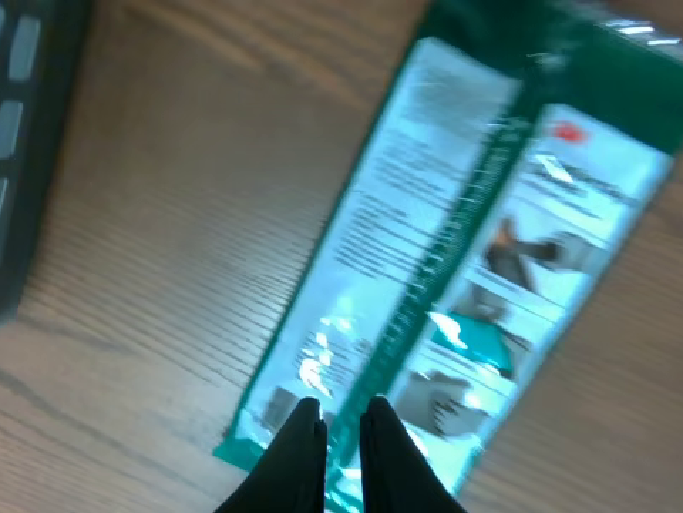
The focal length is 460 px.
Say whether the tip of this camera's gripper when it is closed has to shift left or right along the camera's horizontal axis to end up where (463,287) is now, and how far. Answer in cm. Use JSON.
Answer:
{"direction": "right", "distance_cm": 6.4}

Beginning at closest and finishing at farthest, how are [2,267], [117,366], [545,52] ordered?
[545,52] → [2,267] → [117,366]

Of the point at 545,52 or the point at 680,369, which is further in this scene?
the point at 680,369

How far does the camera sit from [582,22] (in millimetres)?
216

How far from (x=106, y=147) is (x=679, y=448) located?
14.37 inches

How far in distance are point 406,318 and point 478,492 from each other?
125mm

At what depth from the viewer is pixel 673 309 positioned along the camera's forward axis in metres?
0.24

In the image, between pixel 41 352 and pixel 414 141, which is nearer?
pixel 414 141

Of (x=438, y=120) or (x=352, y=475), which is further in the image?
(x=352, y=475)

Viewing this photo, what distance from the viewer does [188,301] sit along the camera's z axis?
27.2cm

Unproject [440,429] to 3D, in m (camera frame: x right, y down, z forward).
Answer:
(0.055, 0.097, 0.258)

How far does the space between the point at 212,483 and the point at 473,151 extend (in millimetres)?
258

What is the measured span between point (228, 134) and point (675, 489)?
1.062 ft

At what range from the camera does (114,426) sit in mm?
297

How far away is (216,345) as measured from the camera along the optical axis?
27.6 cm

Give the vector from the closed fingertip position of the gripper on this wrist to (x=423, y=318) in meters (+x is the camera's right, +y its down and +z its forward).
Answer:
(0.044, -0.001, 0.149)

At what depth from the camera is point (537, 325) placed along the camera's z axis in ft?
0.79

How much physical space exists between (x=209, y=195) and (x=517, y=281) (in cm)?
17.1

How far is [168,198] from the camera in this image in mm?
260

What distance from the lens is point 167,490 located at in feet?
1.00

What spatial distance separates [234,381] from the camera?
11.03 inches

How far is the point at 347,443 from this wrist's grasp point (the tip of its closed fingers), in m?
0.18

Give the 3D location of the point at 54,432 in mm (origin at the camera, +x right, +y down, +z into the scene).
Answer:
(-191, 117, 303)

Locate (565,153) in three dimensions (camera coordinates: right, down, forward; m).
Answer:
(0.108, -0.050, 0.222)

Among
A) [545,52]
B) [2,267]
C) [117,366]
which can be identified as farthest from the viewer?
[117,366]

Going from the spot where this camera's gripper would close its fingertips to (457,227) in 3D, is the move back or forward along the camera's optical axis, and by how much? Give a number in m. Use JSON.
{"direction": "forward", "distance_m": 0.138}

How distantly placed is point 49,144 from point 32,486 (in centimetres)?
23.6
